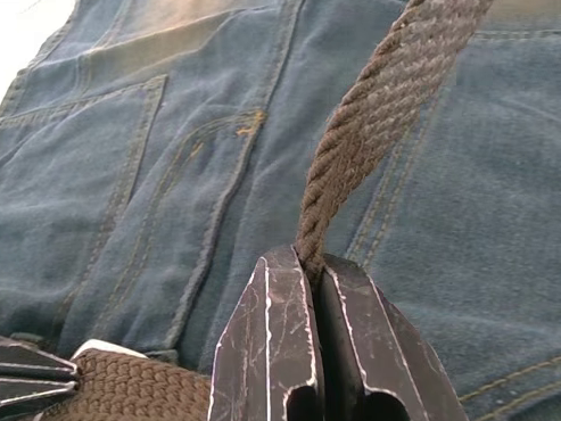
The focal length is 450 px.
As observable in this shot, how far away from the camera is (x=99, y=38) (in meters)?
0.379

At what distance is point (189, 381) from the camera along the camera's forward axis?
139 mm

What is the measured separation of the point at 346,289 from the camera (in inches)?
3.03

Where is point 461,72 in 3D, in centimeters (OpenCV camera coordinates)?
(8.2, -6.3, 20.2)

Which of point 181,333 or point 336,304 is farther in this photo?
point 181,333

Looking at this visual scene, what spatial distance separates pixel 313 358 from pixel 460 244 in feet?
0.360

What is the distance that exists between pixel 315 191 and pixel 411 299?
0.252ft

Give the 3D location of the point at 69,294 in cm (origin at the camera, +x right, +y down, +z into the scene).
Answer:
(-9.4, 3.8, 19.8)

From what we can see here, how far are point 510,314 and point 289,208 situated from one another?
0.287 ft

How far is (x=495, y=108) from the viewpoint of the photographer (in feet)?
0.603

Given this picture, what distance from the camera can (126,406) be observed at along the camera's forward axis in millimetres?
131

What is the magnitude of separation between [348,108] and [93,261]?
166mm

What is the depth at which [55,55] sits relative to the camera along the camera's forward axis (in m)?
0.387

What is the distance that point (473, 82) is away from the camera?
19.6 cm

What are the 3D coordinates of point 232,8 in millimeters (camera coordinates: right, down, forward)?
(-34, -144, 316)

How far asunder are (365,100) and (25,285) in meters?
0.200

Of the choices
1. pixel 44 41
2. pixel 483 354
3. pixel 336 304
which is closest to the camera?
pixel 336 304

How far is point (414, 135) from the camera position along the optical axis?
0.190 m

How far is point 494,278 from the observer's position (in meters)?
0.143

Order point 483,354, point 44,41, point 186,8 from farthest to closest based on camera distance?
point 44,41
point 186,8
point 483,354

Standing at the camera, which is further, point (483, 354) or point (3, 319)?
point (3, 319)

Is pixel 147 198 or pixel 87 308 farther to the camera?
pixel 147 198
